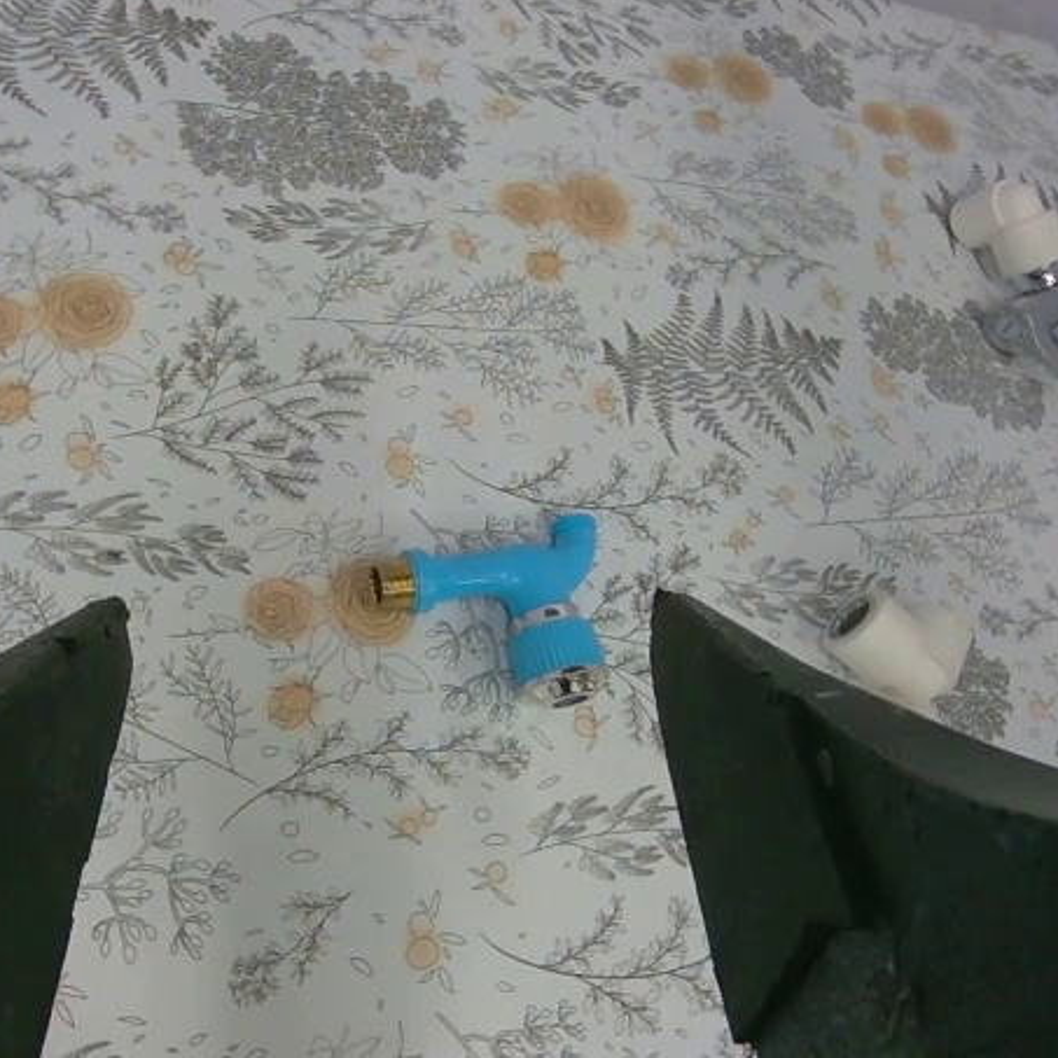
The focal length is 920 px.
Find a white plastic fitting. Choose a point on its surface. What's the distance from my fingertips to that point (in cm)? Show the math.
Where the fingertips would meet: at (389, 621), depth ≈ 14.9 cm
White plastic fitting: at (1003, 218), depth ≈ 55.2 cm
Ahead = object depth - fingertip depth = 55.2 - 14.9 = 40.3 cm
Right of the fingertips ≈ 36.9 cm
Down from the fingertips ≈ -19.1 cm
Distance = sqrt(ahead^2 + right^2 + down^2) = sqrt(40.3^2 + 36.9^2 + (-19.1)^2) = 57.9 cm
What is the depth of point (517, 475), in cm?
43.5
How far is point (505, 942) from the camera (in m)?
0.359
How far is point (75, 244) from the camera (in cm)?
41.6
